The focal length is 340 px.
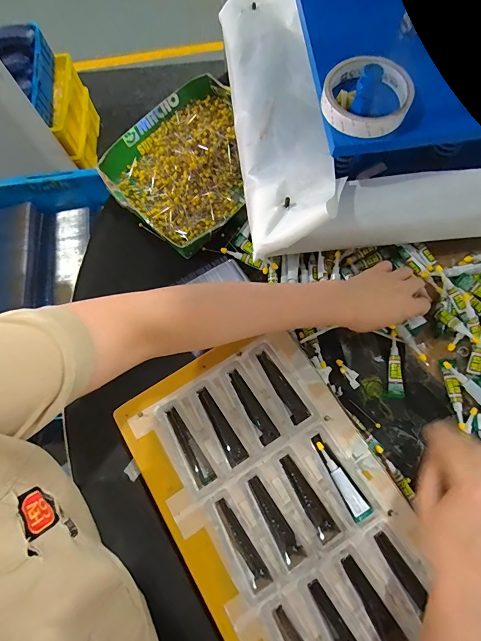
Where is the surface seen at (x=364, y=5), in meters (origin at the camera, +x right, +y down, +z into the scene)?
(0.154, -0.392, 0.423)

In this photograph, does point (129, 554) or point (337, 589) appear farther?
point (129, 554)

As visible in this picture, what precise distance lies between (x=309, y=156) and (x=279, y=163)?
0.123 ft

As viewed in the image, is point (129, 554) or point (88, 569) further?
point (129, 554)

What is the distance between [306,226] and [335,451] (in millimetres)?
253

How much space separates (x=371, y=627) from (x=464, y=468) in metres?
0.19

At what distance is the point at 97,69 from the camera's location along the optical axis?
175.6cm

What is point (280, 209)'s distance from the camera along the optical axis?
1.348 ft

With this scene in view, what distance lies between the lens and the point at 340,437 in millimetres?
379

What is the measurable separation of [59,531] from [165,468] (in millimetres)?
168

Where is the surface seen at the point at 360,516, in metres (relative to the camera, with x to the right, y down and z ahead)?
(0.125, 0.205, 0.357)

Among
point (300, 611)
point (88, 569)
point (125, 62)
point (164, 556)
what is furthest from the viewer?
point (125, 62)

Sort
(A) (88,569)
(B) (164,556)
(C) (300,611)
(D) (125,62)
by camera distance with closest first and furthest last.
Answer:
(A) (88,569), (C) (300,611), (B) (164,556), (D) (125,62)

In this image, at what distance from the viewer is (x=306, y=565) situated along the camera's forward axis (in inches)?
13.71

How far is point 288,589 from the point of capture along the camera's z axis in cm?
34.2

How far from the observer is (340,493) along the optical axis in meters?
0.36

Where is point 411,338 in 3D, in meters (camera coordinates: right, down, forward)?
(0.216, 0.023, 0.432)

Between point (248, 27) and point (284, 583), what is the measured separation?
0.72 meters

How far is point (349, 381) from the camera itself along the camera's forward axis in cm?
43.1

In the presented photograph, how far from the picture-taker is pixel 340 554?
1.147 feet

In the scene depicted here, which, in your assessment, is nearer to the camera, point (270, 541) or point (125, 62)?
point (270, 541)

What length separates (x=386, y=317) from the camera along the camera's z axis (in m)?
0.38

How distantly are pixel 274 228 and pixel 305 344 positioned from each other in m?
0.15
